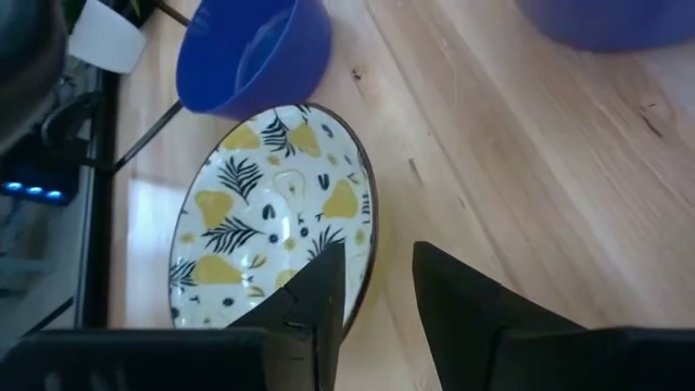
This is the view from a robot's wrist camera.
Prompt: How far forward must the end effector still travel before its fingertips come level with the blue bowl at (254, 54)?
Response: 0.198 metres.

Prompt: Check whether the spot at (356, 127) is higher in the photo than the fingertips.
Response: Yes.

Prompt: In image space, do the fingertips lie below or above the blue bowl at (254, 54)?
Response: Below.

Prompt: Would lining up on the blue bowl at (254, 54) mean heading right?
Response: No.

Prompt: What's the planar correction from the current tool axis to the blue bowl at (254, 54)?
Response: Left: 0.085 metres, up: 0.068 metres.

